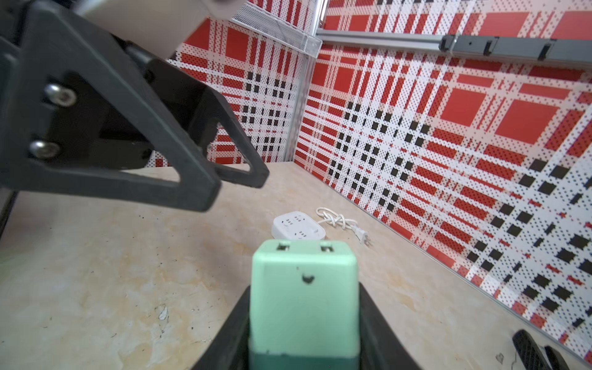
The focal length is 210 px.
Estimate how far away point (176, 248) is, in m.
0.353
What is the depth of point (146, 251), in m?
0.332
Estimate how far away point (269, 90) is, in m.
0.760
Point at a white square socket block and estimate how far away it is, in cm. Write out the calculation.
Pixel: (294, 226)
Edge pixels: (273, 225), (320, 225)
Apparent size = 320 - 273 = 47 px
Real size ≈ 10.7 cm
Distance = focal length × real size / apparent size = 210 × 10.7 / 47 = 47.8 cm
